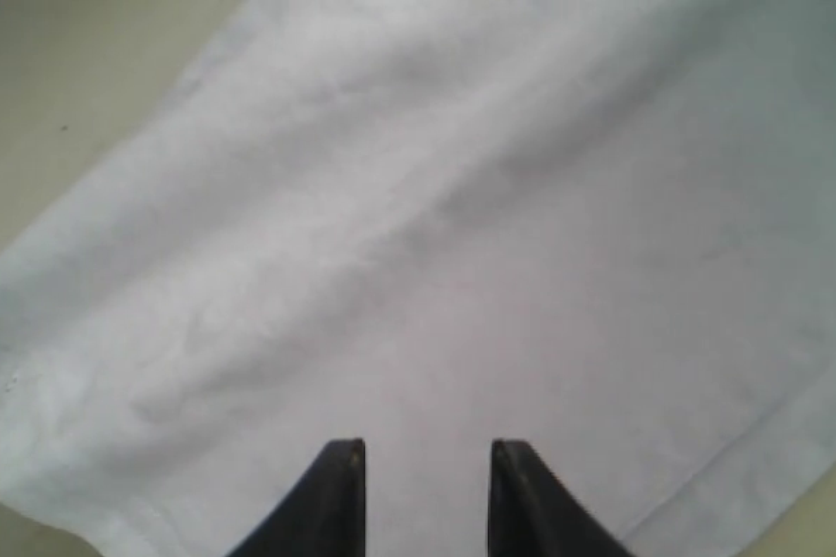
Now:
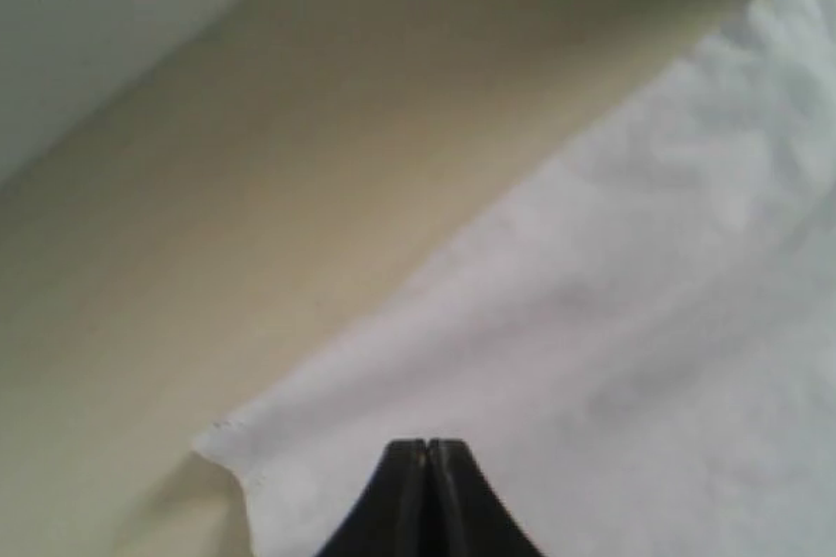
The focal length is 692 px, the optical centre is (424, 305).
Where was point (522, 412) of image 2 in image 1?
[354, 232]
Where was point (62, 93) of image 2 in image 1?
out of view
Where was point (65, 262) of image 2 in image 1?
out of view
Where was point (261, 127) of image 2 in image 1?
out of view
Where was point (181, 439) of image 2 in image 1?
out of view
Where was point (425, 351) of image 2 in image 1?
[210, 170]
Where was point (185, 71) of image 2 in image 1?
out of view
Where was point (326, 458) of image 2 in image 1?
[95, 340]
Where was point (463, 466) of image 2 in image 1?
on the gripper
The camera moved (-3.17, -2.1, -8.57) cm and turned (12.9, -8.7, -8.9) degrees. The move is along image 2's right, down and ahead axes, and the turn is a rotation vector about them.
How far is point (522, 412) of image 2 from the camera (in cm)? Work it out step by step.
Same point in image 1: (354, 232)
Lens distortion: small
Corrected for the turn = (354, 232) rotated by (-12.9, 8.7, 8.9) degrees = (459, 386)
Parallax in x = 459 - 522 = -63 px
Pixels from centre = 459 - 424 = 35 px
Depth = (focal length × move right - pixels from centre × move ahead) / parallax = (692 × (-3.17) - 35 × (-8.57)) / (-63) = (-2193.64 - (-299.95)) / (-63) = -1893.69 / (-63) = 30.1 cm
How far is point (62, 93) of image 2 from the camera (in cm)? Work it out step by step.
Same point in image 1: out of view, so can't triangulate
Depth ≈ 44.0 cm
